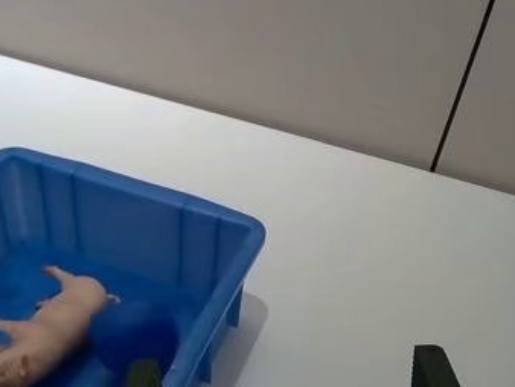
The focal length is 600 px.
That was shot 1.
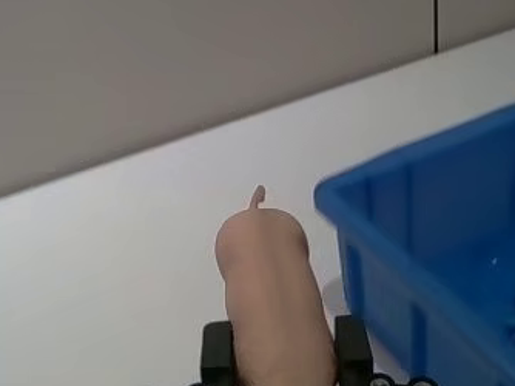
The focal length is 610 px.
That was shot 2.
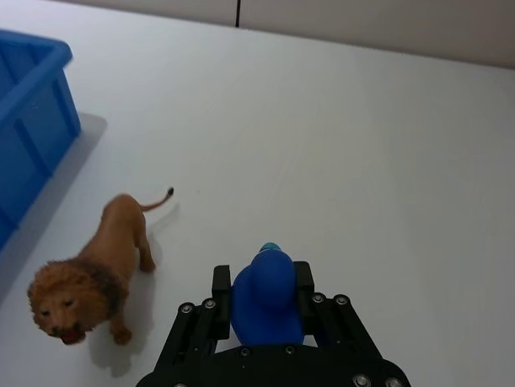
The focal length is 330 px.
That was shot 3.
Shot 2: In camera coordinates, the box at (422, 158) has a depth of 292 mm.
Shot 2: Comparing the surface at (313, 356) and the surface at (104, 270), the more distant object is the surface at (104, 270).
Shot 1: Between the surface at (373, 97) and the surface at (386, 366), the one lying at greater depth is the surface at (373, 97).
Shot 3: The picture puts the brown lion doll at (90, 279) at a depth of 134 mm.
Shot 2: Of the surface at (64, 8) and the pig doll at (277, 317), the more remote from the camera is the surface at (64, 8).
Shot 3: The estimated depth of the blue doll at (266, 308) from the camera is 153 mm.
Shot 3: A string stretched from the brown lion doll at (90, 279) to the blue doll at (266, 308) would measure 77 mm.
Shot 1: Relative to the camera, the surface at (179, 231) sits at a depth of 371 mm.
